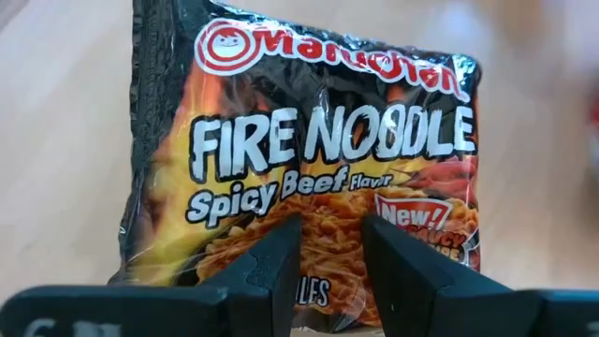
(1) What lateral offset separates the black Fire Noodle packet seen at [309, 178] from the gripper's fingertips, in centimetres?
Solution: 0.8 cm left
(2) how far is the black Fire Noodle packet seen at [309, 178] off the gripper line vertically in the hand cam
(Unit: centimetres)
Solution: 2.1 cm up
